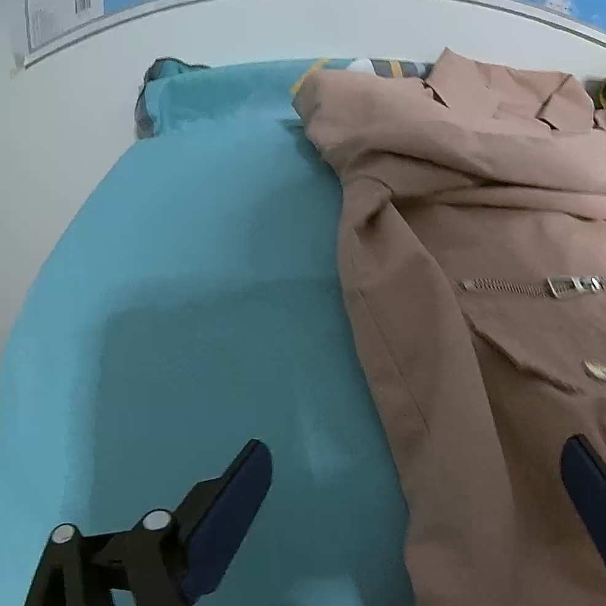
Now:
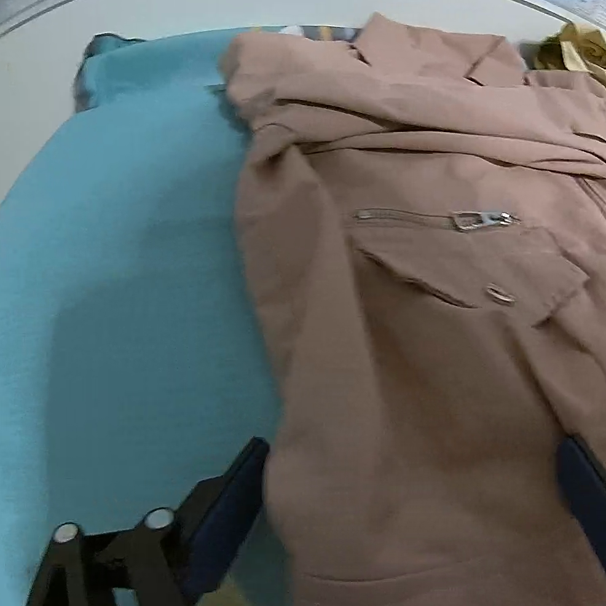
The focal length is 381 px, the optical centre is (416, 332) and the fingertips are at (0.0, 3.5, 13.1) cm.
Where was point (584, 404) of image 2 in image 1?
out of view
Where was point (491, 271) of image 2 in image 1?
[586, 344]
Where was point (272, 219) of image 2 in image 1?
[380, 289]
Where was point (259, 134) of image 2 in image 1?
[351, 187]
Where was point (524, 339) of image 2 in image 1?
out of view
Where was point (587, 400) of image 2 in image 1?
out of view
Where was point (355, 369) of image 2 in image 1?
[476, 458]
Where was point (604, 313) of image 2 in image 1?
out of view
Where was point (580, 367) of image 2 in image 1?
out of view
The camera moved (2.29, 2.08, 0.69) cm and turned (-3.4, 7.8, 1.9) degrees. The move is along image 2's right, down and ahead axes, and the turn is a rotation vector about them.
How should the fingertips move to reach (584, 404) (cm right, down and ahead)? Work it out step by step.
Match in image 1: out of view, so can't triangulate
Estimated depth ~ 13.3 cm
Right of the camera ~ 6.4 cm
Down from the camera ~ 2.7 cm
Offset = (right, down, depth) - fingertips = (6.4, 2.7, 13.3) - (0.0, 3.5, 13.1) = (6.4, -0.8, 0.2) cm
Would closing now pinch that exact spot? no
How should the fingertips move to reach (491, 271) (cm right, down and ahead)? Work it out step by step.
Match in image 1: (586, 344)
Lens distortion: noticeable, but triangulation still works here
Corrected for the turn = (586, 344) rotated by (3.4, -7.8, -1.9) degrees = (527, 317)
Parallax in y = 317 - 271 = 46 px
Pixels from centre = 317 - 332 = -15 px
Depth = (focal length * move down - pixels from centre * move ahead) / parallax = (381 * 2.08 - (-15) * 0.69) / 46 = (792.48 - (-10.35)) / 46 = 802.83 / 46 = 17.5 cm
Right of the camera = (x - centre x) * depth / focal length = (491 - 416) * 17.5 / 381 = 3.4 cm
Down from the camera = (y - centre y) * depth / focal length = (271 - 332) * 17.5 / 381 = -2.8 cm
Offset = (right, down, depth) - fingertips = (3.4, -2.8, 17.5) - (0.0, 3.5, 13.1) = (3.4, -6.3, 4.4) cm
Would closing now pinch that exact spot? no
